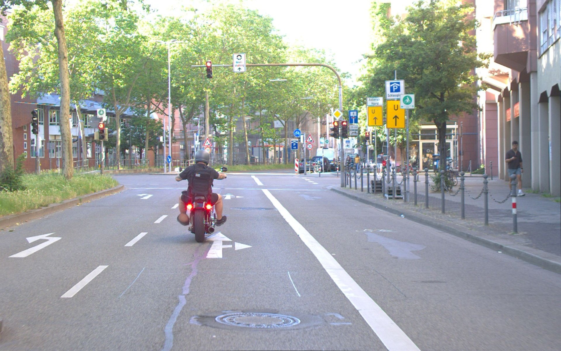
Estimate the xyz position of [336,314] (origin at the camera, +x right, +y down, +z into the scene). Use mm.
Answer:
(572, 1391, 9839)

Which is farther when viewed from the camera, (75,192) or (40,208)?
(75,192)

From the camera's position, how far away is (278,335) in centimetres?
881

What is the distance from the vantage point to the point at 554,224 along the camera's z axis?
20.8 meters

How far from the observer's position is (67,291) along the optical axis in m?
11.5

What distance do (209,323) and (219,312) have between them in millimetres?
576

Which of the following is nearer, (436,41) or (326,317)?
(326,317)

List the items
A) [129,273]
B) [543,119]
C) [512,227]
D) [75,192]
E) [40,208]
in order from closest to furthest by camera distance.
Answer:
[129,273] < [512,227] < [40,208] < [75,192] < [543,119]

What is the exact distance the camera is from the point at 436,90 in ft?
118

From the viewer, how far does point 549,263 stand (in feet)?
45.9

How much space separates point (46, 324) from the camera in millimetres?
9257

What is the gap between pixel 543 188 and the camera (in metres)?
35.1

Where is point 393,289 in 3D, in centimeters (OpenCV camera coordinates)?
(136, 138, 1185)

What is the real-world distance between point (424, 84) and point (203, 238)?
2121cm

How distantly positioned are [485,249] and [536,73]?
19.7 meters

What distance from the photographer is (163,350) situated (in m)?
8.05

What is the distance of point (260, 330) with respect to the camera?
29.7ft

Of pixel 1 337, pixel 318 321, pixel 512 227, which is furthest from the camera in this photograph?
pixel 512 227

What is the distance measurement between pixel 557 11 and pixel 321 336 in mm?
25617

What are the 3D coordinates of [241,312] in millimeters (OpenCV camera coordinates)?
(-373, 1387, 9942)

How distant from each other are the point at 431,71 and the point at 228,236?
733 inches

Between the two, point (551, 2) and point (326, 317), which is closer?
point (326, 317)

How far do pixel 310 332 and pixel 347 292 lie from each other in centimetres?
258
